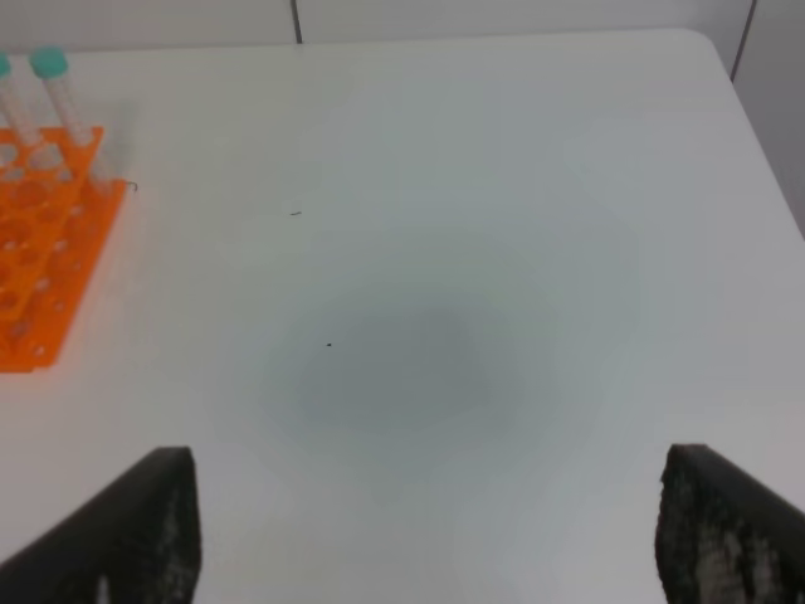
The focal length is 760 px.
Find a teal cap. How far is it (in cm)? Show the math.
Location: (48, 62)
Edge pixels: (33, 70), (63, 54)
Apparent span = √((63 − 33)² + (70 − 54)²) = 34 px
Actual span ≈ 2.1 cm
Depth = focal length × actual span / apparent span = 760 × 2.1 / 34 = 46.9 cm
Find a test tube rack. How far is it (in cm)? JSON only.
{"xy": [57, 217], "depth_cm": 48.4}
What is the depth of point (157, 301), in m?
0.498
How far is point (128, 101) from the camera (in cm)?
64.8
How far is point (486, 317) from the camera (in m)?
0.477
